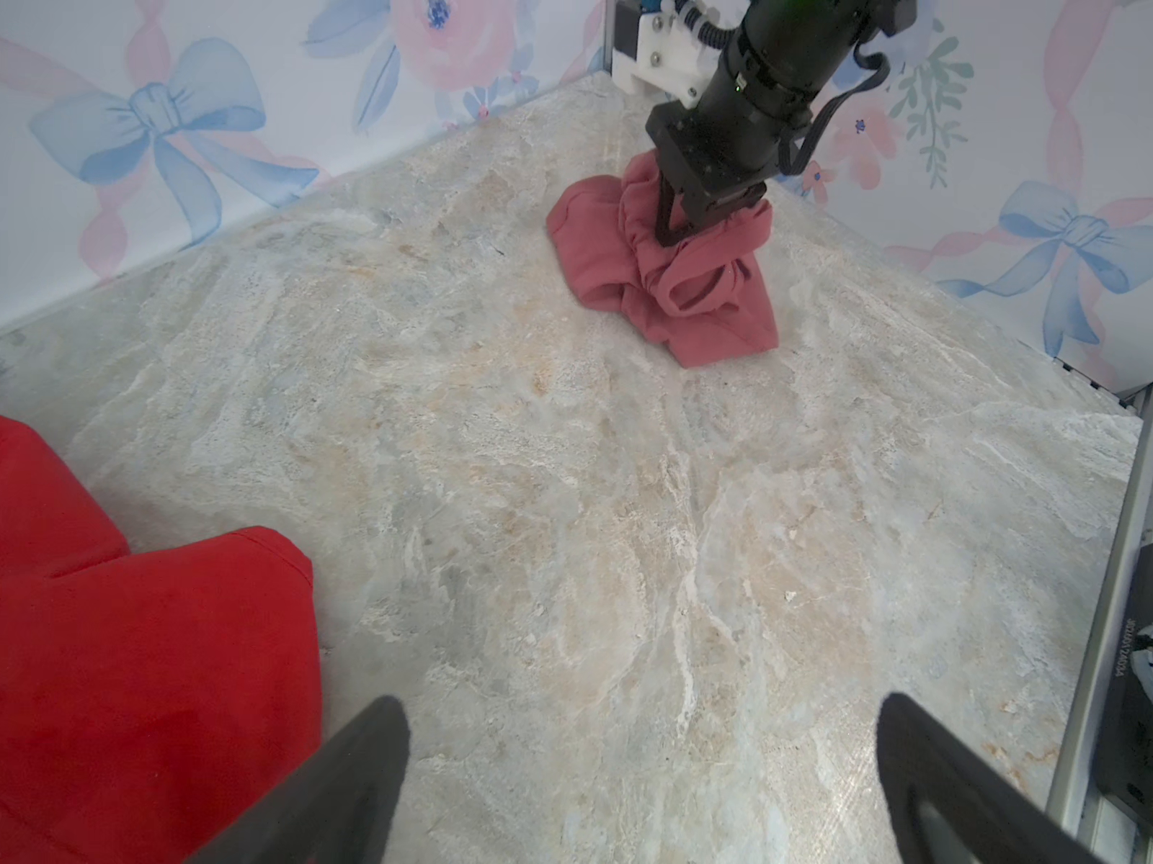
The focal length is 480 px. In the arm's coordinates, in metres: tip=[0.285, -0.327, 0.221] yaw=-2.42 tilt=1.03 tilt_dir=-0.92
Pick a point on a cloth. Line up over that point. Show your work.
Cloth: at (689, 292)
Where the gripper would land: (596, 750)
Offset right in the image ~ 0.061 m
Offset up in the image ~ 0.294 m
Image right, in the arm's axes = (cos(yaw), sin(yaw)) = (cos(-2.42), sin(-2.42)) = (-0.751, -0.661)
Image up, in the arm's axes = (-sin(yaw), cos(yaw)) = (0.661, -0.751)
Move = offset right * image right + offset up * image up = 0.061 * (-0.751, -0.661) + 0.294 * (0.661, -0.751) = (0.149, -0.261) m
Goal = tip + move = (0.285, -0.327) + (0.149, -0.261) = (0.434, -0.588) m
Length of the move = sqrt(0.149**2 + (-0.261)**2) = 0.301 m
Already lined up (within 0.02 m)? 0.301 >= 0.02, so no
